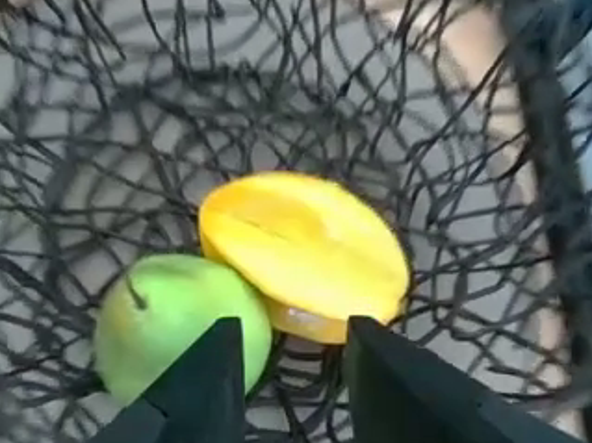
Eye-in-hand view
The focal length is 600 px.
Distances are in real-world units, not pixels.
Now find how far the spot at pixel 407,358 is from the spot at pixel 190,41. Straight line: 0.325m.
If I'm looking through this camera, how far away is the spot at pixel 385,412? Maybe 0.083m.
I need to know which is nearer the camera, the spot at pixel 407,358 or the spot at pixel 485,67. The spot at pixel 407,358 is nearer.
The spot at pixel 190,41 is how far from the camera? That's 0.375m.
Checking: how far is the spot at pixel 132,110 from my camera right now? Roughly 0.346m.
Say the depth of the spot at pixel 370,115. Estimated at 0.380m.
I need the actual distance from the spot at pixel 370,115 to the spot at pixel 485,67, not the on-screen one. 0.093m
